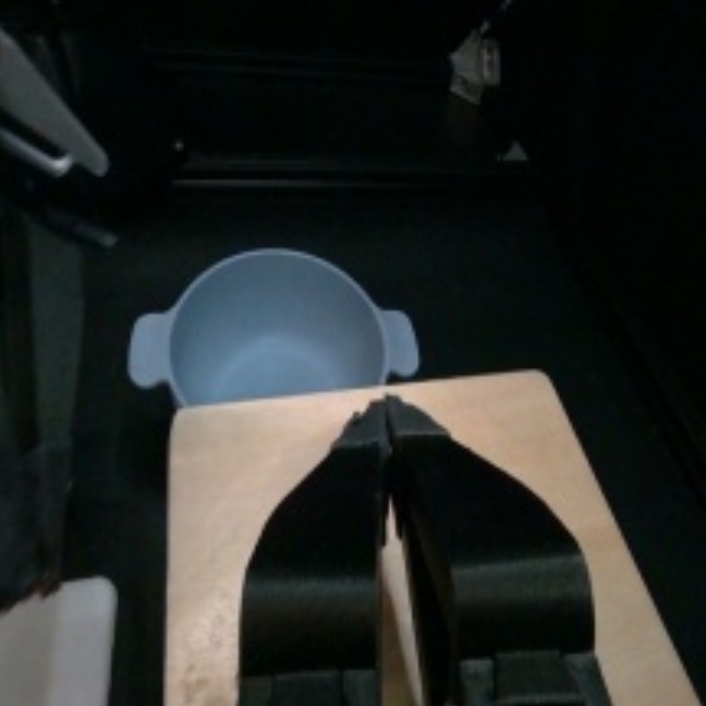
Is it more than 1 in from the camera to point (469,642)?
Yes
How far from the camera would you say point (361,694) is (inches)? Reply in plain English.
I'd estimate 3 in.
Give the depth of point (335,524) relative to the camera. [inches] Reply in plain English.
The camera is 3 in from point (335,524).
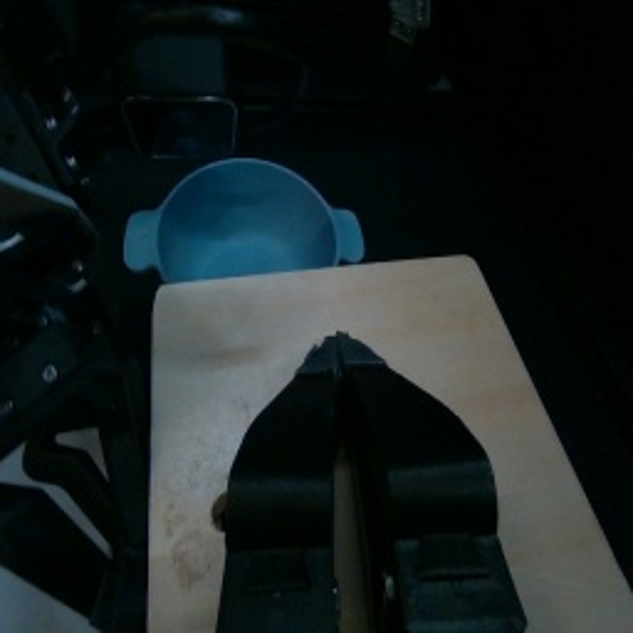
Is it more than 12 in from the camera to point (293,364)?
No
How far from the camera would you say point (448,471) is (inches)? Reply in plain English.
I'd estimate 3 in.
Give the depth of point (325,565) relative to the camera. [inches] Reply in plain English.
The camera is 3 in from point (325,565).
